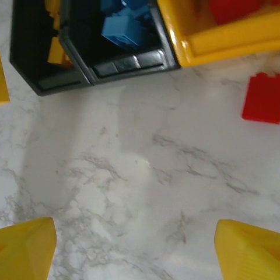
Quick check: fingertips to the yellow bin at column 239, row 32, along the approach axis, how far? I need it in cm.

Estimated 13.9 centimetres.

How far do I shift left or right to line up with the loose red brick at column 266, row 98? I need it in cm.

Probably 11.2 centimetres to the right.

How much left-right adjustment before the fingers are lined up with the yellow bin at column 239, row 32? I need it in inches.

About 3.3 inches to the right.

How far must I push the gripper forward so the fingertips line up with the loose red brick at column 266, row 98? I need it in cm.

Approx. 12.5 centimetres.

